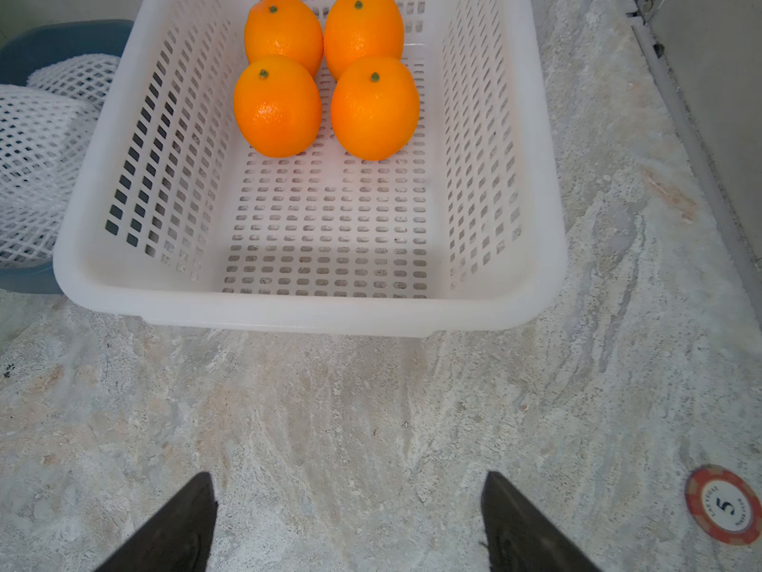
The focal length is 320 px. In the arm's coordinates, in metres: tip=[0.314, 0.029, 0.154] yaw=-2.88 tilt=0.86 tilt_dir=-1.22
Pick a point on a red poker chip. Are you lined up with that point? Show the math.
Red poker chip: pixel (717, 487)
Where the gripper would land if it went straight down: (364, 462)
Offset right in the image ≈ 0.227 m
Offset up in the image ≈ -0.010 m
Image right, in the arm's axes = (cos(yaw), sin(yaw)) = (cos(-2.88), sin(-2.88)) = (-0.966, -0.259)
Image up, in the arm's axes = (-sin(yaw), cos(yaw)) = (0.259, -0.966)
Move = offset right × image right + offset up × image up = 0.227 × (-0.966, -0.259) + (-0.010) × (0.259, -0.966) = (-0.222, -0.049) m
New position = tip + move = (0.314, 0.029) + (-0.222, -0.049) = (0.092, -0.020) m
Distance to move = √((-0.222)² + (-0.049)²) = 0.227 m
Lined up (within 0.02 m)? 0.227 ≥ 0.02, so no
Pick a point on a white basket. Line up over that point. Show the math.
White basket: pixel (419, 243)
Where the gripper would land if it went straight down: (364, 462)
Offset right in the image ≈ 0.050 m
Offset up in the image ≈ 0.160 m
Image right, in the arm's axes = (cos(yaw), sin(yaw)) = (cos(-2.88), sin(-2.88)) = (-0.966, -0.259)
Image up, in the arm's axes = (-sin(yaw), cos(yaw)) = (0.259, -0.966)
Move = offset right × image right + offset up × image up = 0.050 × (-0.966, -0.259) + 0.160 × (0.259, -0.966) = (-0.007, -0.168) m
New position = tip + move = (0.314, 0.029) + (-0.007, -0.168) = (0.307, -0.139) m
Distance to move = √((-0.007)² + (-0.168)²) = 0.168 m
Lined up already (within 0.02 m)? 0.168 ≥ 0.02, so no
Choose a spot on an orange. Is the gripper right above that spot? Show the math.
Orange: pixel (283, 30)
Where the gripper would land if it went straight down: (364, 462)
Offset right in the image ≈ -0.065 m
Offset up in the image ≈ 0.327 m
Image right, in the arm's axes = (cos(yaw), sin(yaw)) = (cos(-2.88), sin(-2.88)) = (-0.966, -0.259)
Image up, in the arm's axes = (-sin(yaw), cos(yaw)) = (0.259, -0.966)
Move = offset right × image right + offset up × image up = -0.065 × (-0.966, -0.259) + 0.327 × (0.259, -0.966) = (0.147, -0.299) m
New position = tip + move = (0.314, 0.029) + (0.147, -0.299) = (0.461, -0.270) m
Distance to move = √(0.147² + (-0.299)²) = 0.333 m
Lined up (within 0.02 m)? 0.333 ≥ 0.02, so no
